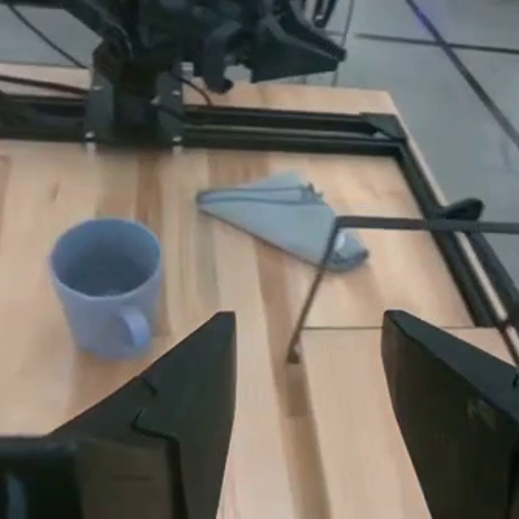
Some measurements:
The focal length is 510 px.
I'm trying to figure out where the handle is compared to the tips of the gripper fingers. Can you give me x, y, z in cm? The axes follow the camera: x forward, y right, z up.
(28.2, -10.8, -4.5)

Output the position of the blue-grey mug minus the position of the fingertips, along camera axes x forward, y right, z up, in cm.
(34.3, -15.0, 0.1)

